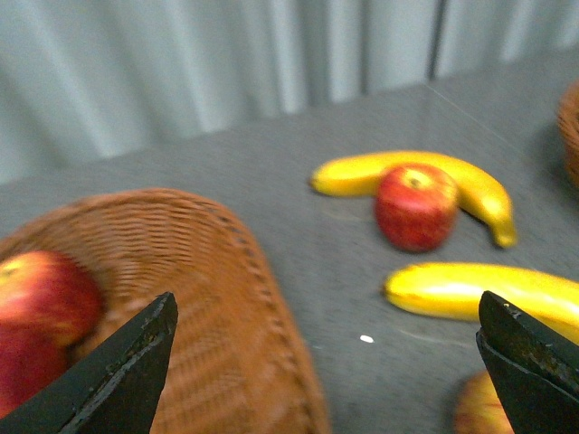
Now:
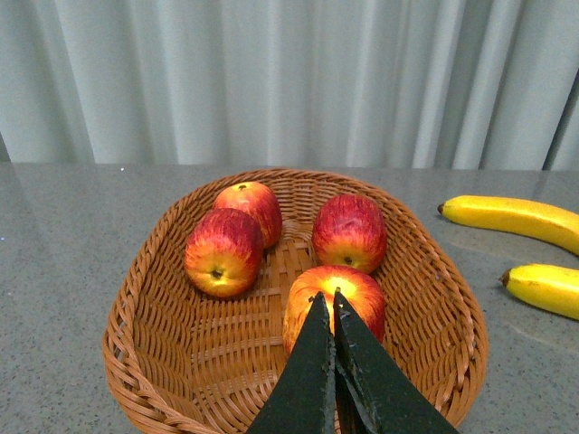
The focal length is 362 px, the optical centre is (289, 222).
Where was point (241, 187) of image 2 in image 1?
[11, 273]
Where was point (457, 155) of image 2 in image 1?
[332, 83]
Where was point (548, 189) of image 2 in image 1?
[434, 109]
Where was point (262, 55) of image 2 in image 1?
[22, 10]
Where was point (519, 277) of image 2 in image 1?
[397, 288]
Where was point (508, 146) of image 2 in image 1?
[387, 59]
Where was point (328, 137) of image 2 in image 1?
[172, 99]
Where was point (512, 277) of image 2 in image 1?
[390, 289]
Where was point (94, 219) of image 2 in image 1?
out of view
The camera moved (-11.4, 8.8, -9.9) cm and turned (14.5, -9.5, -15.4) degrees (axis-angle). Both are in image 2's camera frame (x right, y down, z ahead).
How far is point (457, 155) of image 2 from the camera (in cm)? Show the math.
Match in image 1: (332, 83)
Lens distortion: small
Without the rotation = (332, 83) rotated by (-14.5, 9.5, 15.4) degrees = (413, 200)
Disparity in y = 200 - 155 = 45 px
Pixels from centre = 200 - 222 = -22 px
Depth = (focal length * move down - pixels from centre * move ahead) / disparity = (362 * 8.8 - (-22) * (-9.9)) / 45 = (3185.6 - 217.8) / 45 = 2967.8 / 45 = 66.0 cm
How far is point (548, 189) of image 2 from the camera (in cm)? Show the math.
Match in image 1: (434, 109)
Lens distortion: small
Without the rotation = (434, 109) rotated by (-14.5, 9.5, 15.4) degrees = (517, 250)
Disparity in y = 250 - 189 = 61 px
Pixels from centre = 250 - 222 = 28 px
Depth = (focal length * move down - pixels from centre * move ahead) / disparity = (362 * 8.8 - 28 * (-9.9)) / 61 = (3185.6 - (-277.2)) / 61 = 3462.8 / 61 = 56.8 cm
